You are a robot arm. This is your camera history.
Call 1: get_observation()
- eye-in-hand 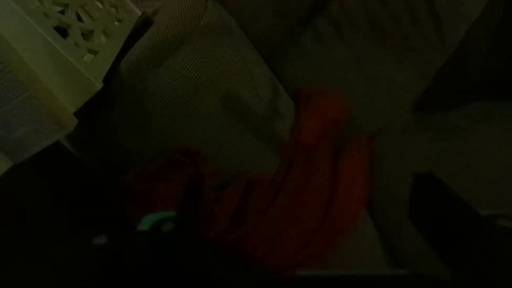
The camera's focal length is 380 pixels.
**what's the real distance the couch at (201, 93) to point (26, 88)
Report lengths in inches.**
10.9 inches

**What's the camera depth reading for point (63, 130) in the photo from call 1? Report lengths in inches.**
21.0 inches

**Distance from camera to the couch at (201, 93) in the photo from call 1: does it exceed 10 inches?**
Yep

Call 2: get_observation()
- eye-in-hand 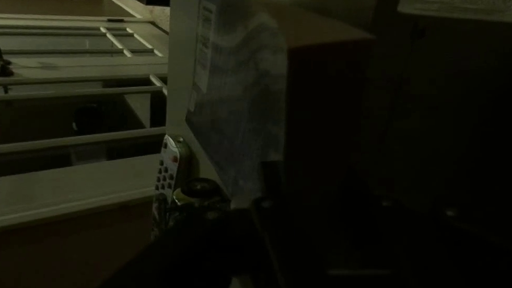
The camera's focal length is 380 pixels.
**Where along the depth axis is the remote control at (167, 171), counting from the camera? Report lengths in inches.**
15.5 inches

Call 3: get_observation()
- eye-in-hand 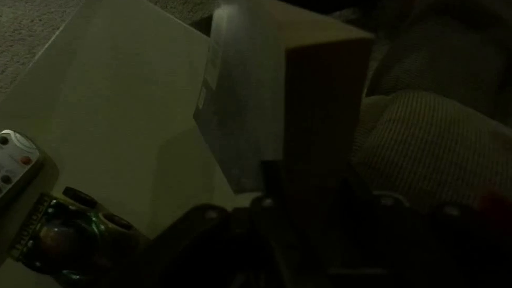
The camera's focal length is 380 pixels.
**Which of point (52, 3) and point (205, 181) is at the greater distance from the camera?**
Point (52, 3)

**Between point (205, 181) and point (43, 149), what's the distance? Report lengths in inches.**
5.8 inches

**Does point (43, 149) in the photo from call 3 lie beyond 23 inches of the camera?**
Nope

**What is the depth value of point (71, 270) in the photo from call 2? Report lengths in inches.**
24.3 inches

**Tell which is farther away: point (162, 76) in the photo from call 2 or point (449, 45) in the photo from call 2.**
Point (162, 76) in the photo from call 2

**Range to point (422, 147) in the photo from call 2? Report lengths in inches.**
9.0 inches

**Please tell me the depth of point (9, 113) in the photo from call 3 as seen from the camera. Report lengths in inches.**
13.4 inches

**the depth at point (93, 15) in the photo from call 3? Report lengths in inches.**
14.2 inches

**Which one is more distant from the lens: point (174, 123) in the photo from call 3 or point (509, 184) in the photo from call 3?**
Point (509, 184) in the photo from call 3

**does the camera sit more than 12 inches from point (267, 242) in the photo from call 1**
Yep

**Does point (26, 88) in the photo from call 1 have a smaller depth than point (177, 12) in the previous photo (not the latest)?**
Nope

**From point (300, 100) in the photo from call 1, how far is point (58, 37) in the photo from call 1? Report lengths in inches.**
20.2 inches

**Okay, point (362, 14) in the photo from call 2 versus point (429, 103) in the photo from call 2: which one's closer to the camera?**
Point (362, 14) in the photo from call 2

